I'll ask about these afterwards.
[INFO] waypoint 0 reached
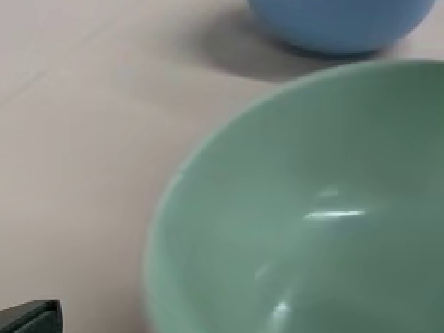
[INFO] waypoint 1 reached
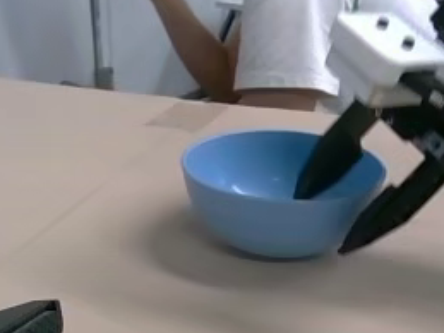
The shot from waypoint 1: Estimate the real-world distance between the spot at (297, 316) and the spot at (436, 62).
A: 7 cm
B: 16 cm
B

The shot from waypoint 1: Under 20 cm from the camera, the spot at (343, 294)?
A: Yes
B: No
B

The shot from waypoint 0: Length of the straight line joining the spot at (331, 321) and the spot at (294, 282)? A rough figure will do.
2 cm

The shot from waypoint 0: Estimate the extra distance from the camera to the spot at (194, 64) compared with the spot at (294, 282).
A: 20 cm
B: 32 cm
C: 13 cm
A

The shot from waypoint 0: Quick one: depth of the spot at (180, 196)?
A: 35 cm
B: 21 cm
B

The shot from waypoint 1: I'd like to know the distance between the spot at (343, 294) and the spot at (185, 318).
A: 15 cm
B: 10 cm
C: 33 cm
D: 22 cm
B

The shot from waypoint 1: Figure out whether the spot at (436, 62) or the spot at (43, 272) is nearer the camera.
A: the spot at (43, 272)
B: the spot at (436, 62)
B

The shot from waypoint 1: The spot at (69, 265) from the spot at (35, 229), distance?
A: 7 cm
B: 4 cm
A

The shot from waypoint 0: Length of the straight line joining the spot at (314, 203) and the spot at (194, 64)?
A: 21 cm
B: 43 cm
A

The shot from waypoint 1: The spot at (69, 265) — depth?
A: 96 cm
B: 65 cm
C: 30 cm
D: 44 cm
D

